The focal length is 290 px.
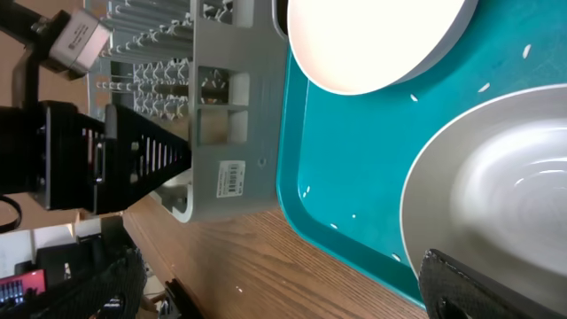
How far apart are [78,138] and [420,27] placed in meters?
0.223

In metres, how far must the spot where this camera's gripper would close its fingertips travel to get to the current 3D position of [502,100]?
0.113

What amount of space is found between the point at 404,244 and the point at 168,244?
536mm

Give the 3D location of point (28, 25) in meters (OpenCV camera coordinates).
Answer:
(-0.160, -0.084, 0.180)

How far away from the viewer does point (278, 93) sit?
0.265m

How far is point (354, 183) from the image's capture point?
23.3cm

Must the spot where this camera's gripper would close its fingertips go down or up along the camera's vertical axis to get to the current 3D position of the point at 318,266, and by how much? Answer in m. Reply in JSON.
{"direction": "down", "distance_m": 0.069}

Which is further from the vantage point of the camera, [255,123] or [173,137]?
[255,123]

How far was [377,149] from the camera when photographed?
0.215 m

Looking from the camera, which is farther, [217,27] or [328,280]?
[328,280]

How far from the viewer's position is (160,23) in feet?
1.507

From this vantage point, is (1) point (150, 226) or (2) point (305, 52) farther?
(1) point (150, 226)

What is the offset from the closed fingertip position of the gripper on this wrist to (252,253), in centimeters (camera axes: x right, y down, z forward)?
(-3.6, 8.4, 26.4)

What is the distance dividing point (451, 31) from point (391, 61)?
0.190 ft

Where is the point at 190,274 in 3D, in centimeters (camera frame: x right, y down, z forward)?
(-16.2, 20.6, 50.9)

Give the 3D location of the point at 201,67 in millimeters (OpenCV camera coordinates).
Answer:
(-61, -69, 220)

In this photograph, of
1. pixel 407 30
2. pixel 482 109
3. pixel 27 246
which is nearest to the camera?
pixel 482 109

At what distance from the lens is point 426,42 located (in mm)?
175

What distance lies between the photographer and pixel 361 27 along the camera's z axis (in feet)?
0.680

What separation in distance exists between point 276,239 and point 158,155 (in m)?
0.166

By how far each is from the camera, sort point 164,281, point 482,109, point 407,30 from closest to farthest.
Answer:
point 482,109
point 407,30
point 164,281

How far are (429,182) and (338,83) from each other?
81 mm

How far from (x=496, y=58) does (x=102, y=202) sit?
0.240 m

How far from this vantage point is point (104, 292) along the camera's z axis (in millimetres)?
74

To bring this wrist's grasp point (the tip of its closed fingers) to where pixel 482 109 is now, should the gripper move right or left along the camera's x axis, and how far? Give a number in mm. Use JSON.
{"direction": "right", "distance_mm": 89}

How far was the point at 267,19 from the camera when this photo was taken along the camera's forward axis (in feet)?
0.801

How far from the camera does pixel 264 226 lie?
33.5 centimetres
